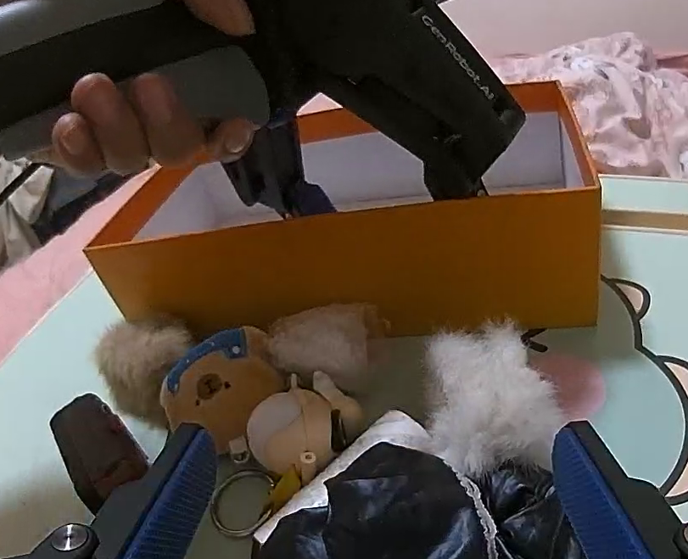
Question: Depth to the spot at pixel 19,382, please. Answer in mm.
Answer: Seen from the camera, the spot at pixel 19,382 lies at a depth of 279 millimetres.

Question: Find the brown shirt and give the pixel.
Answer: No brown shirt in view, so I can't say.

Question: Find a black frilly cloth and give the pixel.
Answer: 427,554

